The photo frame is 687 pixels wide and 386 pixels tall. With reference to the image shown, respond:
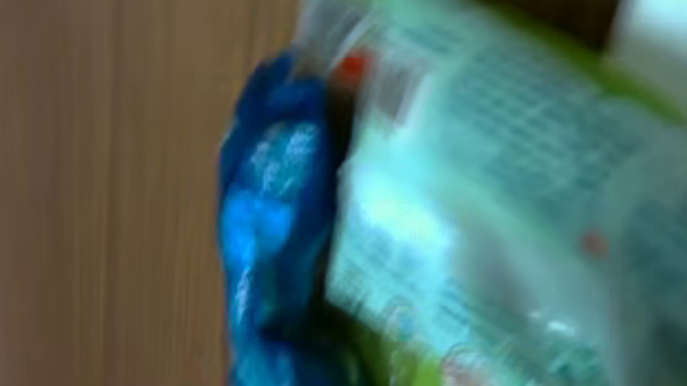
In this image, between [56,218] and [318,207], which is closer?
[318,207]

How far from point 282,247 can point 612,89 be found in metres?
0.096

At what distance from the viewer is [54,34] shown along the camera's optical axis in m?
0.366

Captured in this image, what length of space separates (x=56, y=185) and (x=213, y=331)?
130 millimetres

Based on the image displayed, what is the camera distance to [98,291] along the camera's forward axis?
403 millimetres

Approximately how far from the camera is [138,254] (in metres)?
0.365

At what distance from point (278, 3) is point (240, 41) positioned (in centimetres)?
2.6

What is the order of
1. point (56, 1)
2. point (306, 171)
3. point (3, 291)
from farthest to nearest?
point (3, 291), point (56, 1), point (306, 171)

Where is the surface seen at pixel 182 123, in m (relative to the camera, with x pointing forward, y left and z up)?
(0.314, 0.065, 0.029)

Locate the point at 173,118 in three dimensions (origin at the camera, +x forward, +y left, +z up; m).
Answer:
(0.317, 0.070, 0.032)

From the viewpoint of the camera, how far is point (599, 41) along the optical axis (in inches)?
7.03

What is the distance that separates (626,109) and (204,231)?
0.729 feet

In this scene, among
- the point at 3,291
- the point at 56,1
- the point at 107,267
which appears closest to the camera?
the point at 56,1

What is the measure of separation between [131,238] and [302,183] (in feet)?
0.650

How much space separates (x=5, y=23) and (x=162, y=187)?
0.137 metres

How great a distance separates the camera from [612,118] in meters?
0.135

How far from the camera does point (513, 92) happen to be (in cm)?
14.6

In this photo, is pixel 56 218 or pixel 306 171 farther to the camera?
pixel 56 218

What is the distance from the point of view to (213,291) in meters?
0.331

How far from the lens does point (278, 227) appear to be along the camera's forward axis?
0.636 ft

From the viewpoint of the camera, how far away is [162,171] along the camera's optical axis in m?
0.334

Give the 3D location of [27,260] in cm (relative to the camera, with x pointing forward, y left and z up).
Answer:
(45.2, 18.0, -3.9)

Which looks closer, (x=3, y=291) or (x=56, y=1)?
(x=56, y=1)
